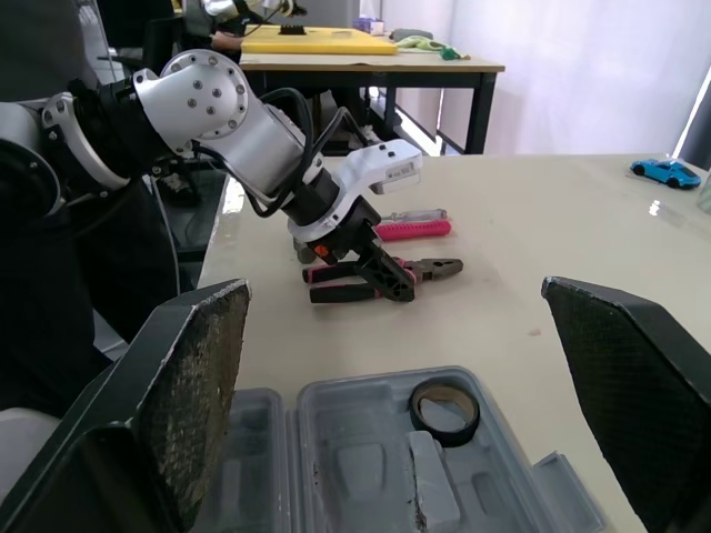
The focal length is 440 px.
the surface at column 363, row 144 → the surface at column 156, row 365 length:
13.2 inches
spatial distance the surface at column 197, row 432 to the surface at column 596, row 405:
2.8 inches
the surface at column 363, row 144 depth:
14.6 inches
